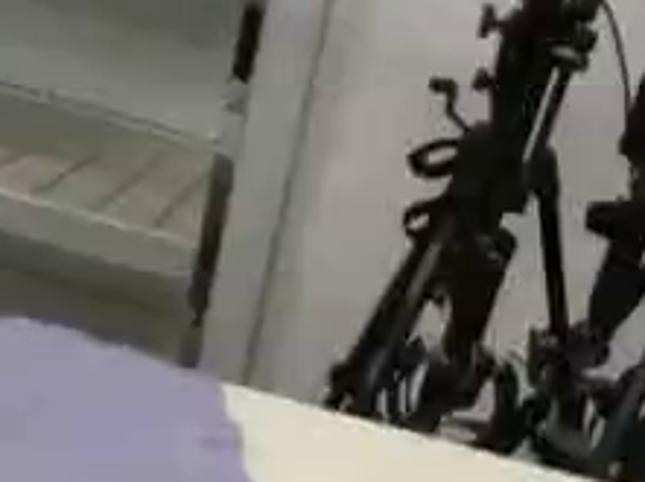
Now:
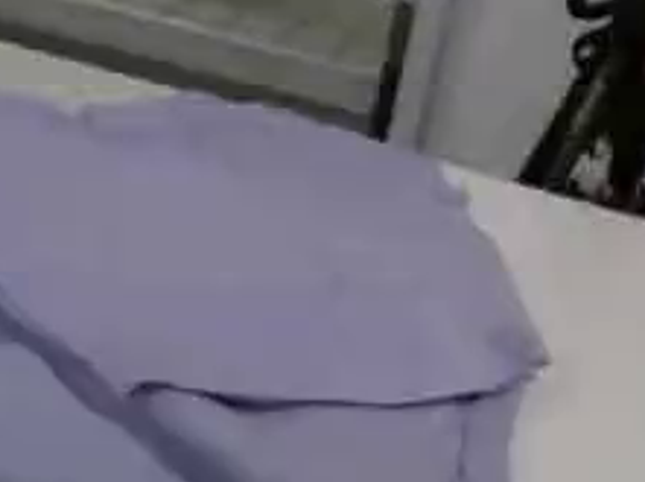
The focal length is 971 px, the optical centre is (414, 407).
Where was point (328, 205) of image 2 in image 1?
[75, 463]
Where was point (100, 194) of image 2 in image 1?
out of view
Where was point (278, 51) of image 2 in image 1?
[99, 217]
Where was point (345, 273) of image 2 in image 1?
out of view
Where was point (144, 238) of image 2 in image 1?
out of view
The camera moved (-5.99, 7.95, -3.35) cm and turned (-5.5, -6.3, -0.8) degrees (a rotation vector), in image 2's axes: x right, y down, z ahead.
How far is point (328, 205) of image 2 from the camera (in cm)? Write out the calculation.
In image 1: (75, 463)
Lens distortion: small
With the camera's turn undone = (75, 463) rotated by (5.5, 6.3, 0.8) degrees = (191, 365)
Shift in y = 365 - 205 = 160 px
Pixels from centre = 365 - 407 = -42 px
Depth = (focal length · move down - pixels from centre · move ahead) / shift = (971 · 7.95 - (-42) · (-3.35)) / 160 = (7719.45 - 140.7) / 160 = 7578.75 / 160 = 47.4 cm
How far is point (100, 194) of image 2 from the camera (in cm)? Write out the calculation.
In image 1: out of view, so can't triangulate
Depth by eye ≈ 42.6 cm
